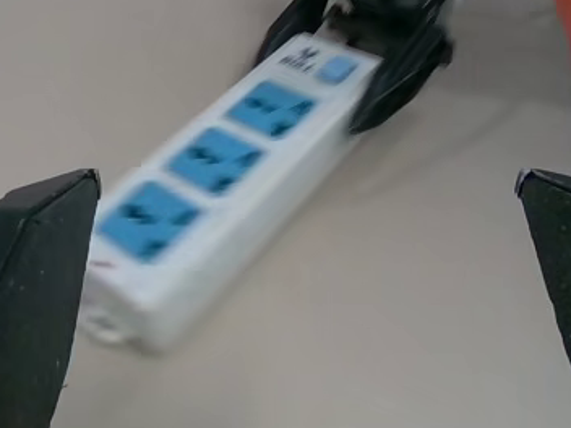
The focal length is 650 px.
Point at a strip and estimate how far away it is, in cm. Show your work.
Location: (221, 187)
Opposite edges: (178, 133), (279, 229)
Span in the image = √((279 − 178)² + (229 − 133)²) = 139 px
Actual span ≈ 6.4 cm
Depth = focal length × actual span / span in the image = 650 × 6.4 / 139 = 29.9 cm
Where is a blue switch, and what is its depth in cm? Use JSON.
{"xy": [338, 68], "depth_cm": 32.4}
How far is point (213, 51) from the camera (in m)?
0.381
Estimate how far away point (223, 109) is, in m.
0.310
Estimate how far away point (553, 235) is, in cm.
9.3
